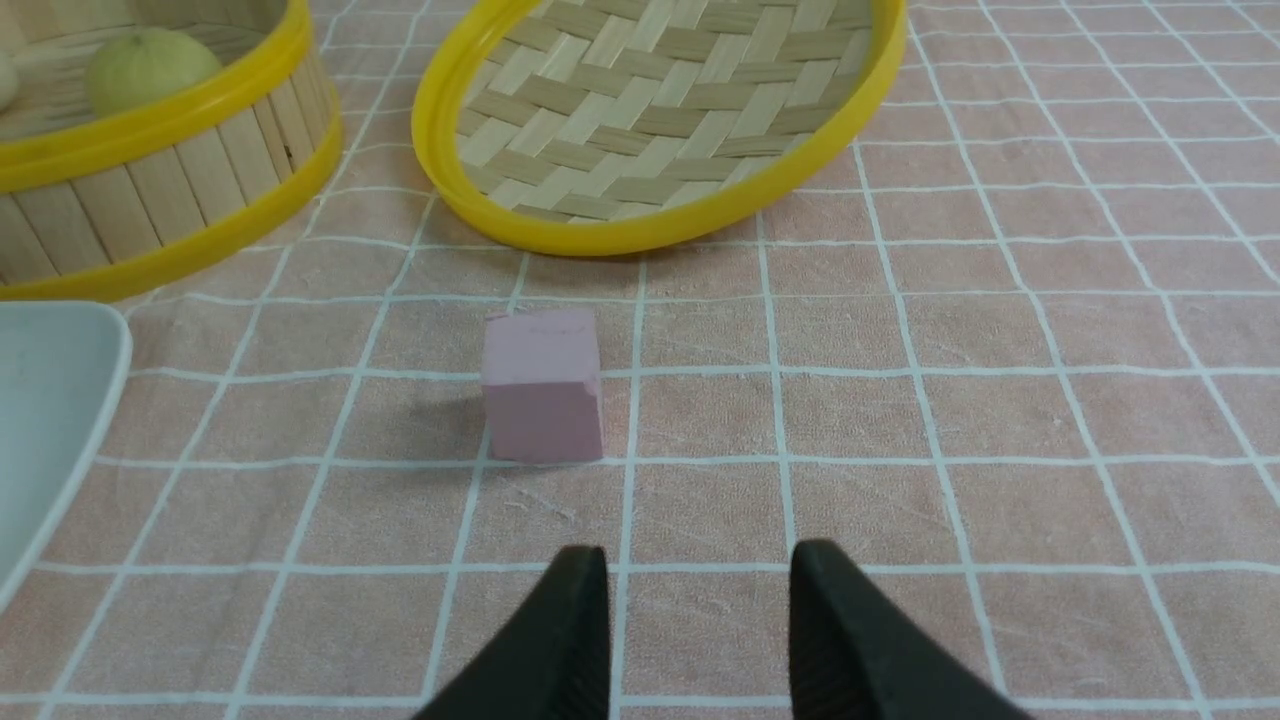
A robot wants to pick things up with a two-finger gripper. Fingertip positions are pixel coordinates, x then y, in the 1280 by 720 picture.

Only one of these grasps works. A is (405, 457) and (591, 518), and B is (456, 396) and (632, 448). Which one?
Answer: B

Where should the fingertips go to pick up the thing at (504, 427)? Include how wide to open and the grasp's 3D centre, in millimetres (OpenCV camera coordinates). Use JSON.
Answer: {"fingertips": [[462, 411], [637, 401]], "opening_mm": 56, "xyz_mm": [-35, 9, 289]}

